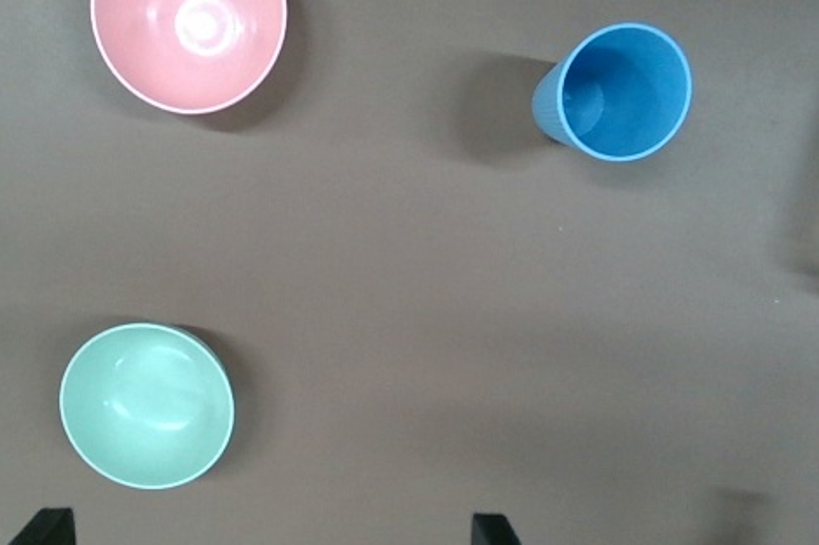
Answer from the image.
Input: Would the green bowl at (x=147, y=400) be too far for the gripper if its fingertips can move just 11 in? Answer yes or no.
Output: yes
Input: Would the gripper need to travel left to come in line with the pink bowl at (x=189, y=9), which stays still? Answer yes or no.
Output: yes
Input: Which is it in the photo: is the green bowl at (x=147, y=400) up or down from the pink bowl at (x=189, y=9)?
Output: down
